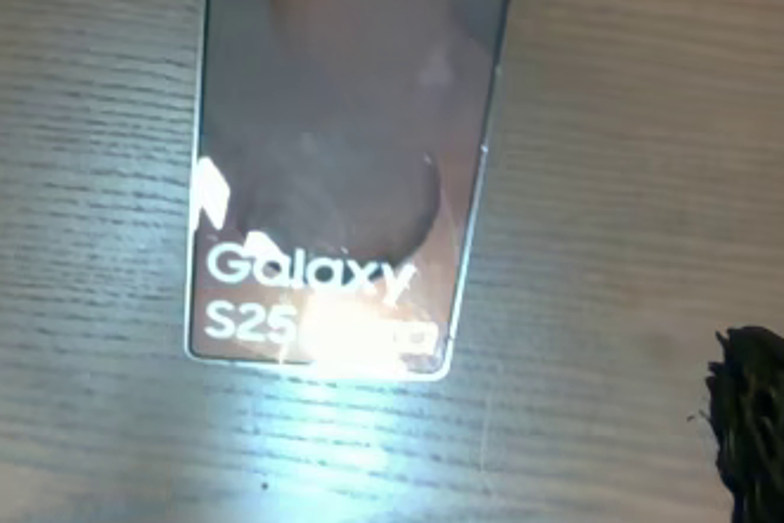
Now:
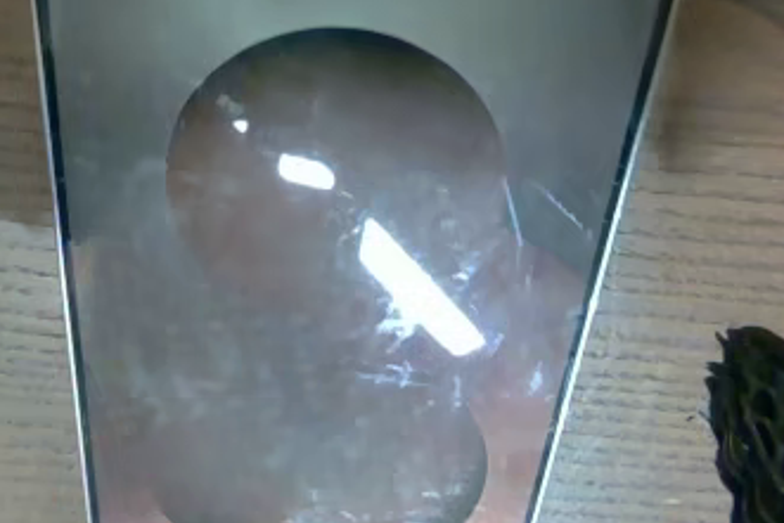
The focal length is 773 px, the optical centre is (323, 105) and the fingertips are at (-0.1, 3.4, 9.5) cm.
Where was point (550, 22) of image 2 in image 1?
out of view
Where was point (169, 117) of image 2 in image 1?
out of view
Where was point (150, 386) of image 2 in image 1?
[244, 126]
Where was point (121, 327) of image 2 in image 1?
[230, 91]
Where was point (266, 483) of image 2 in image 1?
[306, 211]
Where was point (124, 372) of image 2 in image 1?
[230, 117]
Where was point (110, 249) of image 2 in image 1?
[231, 38]
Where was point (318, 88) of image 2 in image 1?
out of view
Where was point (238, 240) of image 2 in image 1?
[304, 26]
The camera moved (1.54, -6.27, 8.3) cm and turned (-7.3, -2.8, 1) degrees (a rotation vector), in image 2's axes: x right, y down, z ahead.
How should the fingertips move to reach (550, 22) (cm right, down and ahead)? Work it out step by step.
In image 1: out of view, so can't triangulate
Estimated depth ~ 10.0 cm
Right of the camera = (x - centre x) * depth / focal length = (550 - 323) * 10.0 / 773 = 2.9 cm
Down from the camera = (y - centre y) * depth / focal length = (22 - 105) * 10.0 / 773 = -1.1 cm
From the fingertips = (right, down, depth) - fingertips = (2.9, -1.1, 10.0) - (-0.1, 3.4, 9.5) = (3.0, -4.5, 0.5) cm
Between the fingers? no
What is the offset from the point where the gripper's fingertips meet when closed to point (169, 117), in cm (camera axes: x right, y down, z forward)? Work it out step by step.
In image 1: out of view, so can't triangulate
Estimated depth ~ 10.2 cm
Right of the camera = (x - centre x) * depth / focal length = (169 - 323) * 10.2 / 773 = -2.0 cm
Down from the camera = (y - centre y) * depth / focal length = (117 - 105) * 10.2 / 773 = 0.2 cm
From the fingertips = (right, down, depth) - fingertips = (-2.0, 0.2, 10.2) - (-0.1, 3.4, 9.5) = (-1.9, -3.2, 0.7) cm
Between the fingers? no
